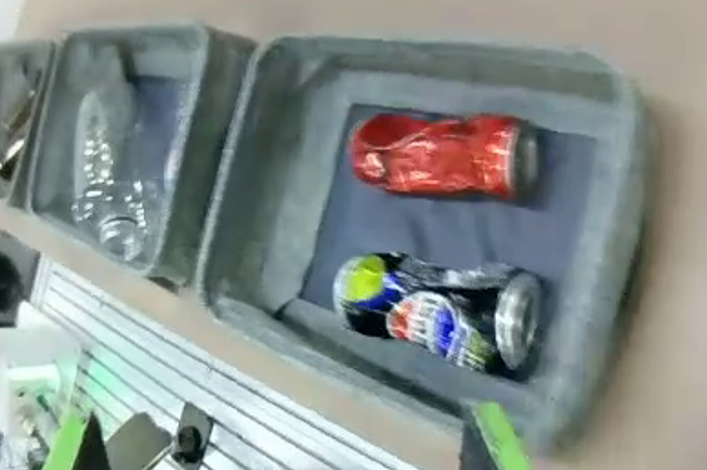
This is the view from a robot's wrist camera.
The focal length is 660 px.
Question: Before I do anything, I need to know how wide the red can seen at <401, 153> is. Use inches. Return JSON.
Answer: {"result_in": 1.9}

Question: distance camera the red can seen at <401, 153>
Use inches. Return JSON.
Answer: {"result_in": 16.9}

